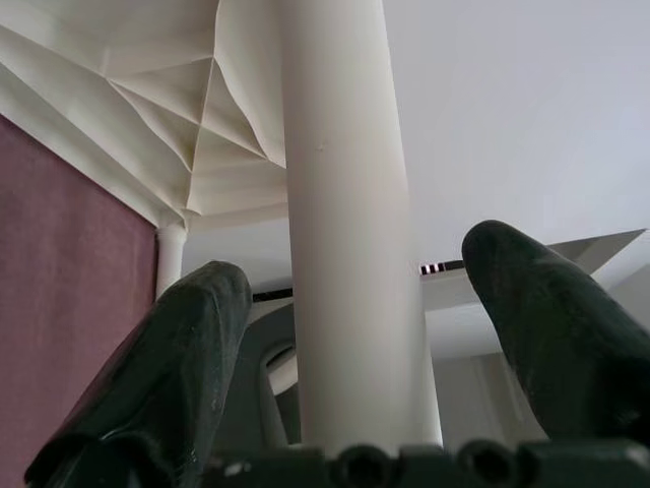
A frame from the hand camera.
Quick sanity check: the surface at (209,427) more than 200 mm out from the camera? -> No.
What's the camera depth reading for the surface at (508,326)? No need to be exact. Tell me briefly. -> Approximately 77 mm.
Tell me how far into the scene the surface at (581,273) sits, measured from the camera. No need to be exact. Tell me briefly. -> 74 mm or so.
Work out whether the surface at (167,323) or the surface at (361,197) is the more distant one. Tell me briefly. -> The surface at (361,197) is further away.
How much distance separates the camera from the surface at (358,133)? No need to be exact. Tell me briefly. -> About 103 mm from the camera.
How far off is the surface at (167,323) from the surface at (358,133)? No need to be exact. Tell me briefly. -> Approximately 64 mm.
